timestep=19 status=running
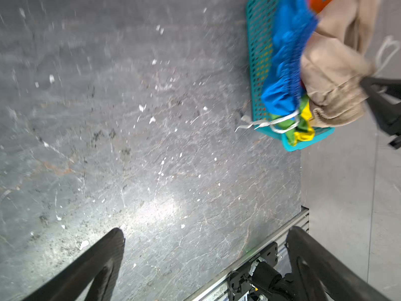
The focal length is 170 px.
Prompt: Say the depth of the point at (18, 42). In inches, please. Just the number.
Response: 7.8

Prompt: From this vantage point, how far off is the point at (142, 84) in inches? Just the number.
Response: 10.8

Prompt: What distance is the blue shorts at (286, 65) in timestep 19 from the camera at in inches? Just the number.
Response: 10.4

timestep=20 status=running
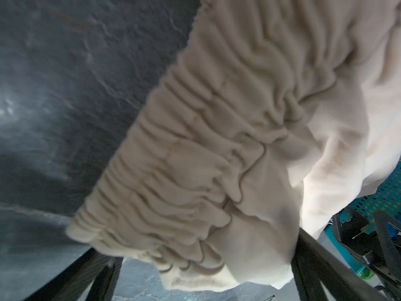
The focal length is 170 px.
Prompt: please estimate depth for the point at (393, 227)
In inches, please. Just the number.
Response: 9.4

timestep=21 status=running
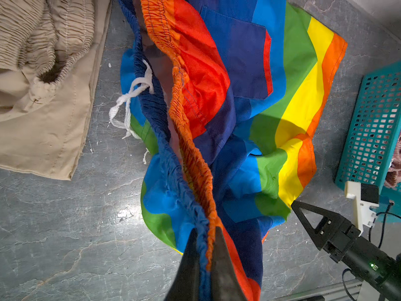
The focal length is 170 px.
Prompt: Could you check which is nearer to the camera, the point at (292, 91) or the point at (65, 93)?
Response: point at (65, 93)

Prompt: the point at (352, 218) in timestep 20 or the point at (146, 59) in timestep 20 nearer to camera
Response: point at (146, 59) in timestep 20

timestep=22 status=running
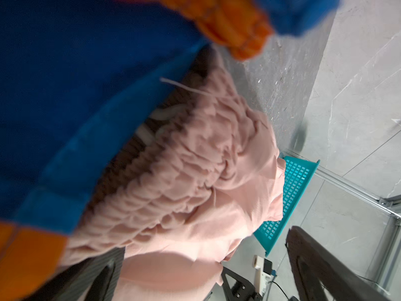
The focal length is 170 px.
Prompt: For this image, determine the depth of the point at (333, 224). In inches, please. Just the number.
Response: 28.8

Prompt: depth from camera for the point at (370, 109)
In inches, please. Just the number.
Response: 16.4

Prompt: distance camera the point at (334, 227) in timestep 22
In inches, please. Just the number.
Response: 28.6

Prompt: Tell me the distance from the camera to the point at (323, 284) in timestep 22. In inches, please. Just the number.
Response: 2.6

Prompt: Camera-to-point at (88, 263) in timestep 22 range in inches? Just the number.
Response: 2.8

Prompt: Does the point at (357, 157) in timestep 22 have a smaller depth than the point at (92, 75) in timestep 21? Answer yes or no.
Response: no

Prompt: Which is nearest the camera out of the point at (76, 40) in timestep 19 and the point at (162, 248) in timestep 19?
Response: point at (76, 40) in timestep 19

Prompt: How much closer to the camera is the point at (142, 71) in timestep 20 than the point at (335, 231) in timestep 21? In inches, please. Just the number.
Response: 8.8

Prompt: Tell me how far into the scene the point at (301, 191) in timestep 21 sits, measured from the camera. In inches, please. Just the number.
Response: 14.7

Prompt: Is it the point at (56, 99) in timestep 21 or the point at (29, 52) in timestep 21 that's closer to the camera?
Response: point at (29, 52) in timestep 21

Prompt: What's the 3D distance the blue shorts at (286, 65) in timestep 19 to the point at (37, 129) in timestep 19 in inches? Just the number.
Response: 14.2

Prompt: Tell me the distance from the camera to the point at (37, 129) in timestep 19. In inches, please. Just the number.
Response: 8.5

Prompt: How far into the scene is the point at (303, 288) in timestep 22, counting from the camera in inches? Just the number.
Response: 3.2

